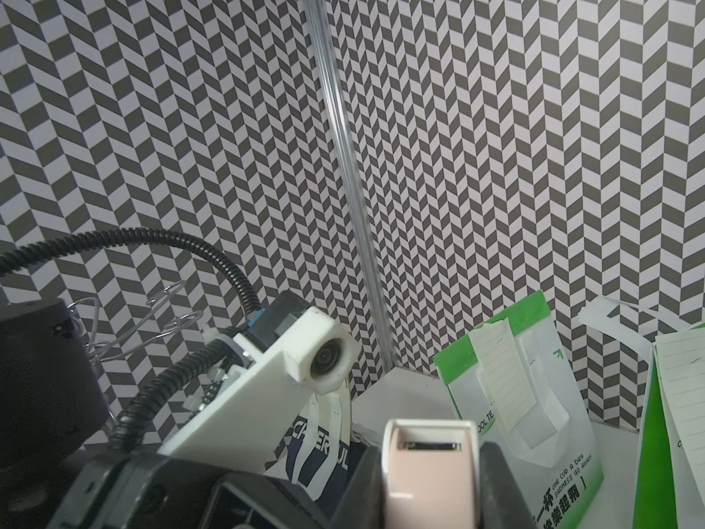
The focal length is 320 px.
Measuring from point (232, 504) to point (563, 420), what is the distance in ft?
1.298

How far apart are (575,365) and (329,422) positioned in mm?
419

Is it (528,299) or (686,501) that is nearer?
(686,501)

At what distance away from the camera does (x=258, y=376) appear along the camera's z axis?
151 millimetres

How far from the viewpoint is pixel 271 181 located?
2.236ft

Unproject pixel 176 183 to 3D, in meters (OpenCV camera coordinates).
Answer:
(-0.272, -0.119, 0.587)

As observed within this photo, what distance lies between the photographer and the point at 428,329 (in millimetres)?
735

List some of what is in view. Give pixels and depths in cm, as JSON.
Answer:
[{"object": "lined slip", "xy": [501, 376], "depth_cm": 33.9}, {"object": "green-and-white bag", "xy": [551, 476], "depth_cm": 34.6}]

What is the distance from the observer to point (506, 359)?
0.348 meters

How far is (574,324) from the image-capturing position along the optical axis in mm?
477

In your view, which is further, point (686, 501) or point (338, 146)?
point (338, 146)

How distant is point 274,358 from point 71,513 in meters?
0.072

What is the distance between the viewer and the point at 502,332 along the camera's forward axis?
1.161ft

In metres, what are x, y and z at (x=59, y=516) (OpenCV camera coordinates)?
(-0.088, 0.072, 0.115)

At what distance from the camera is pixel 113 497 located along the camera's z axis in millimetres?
114

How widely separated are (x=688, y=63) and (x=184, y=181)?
70.6 centimetres

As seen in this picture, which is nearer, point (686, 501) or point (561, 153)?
point (686, 501)

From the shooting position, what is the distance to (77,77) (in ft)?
1.716
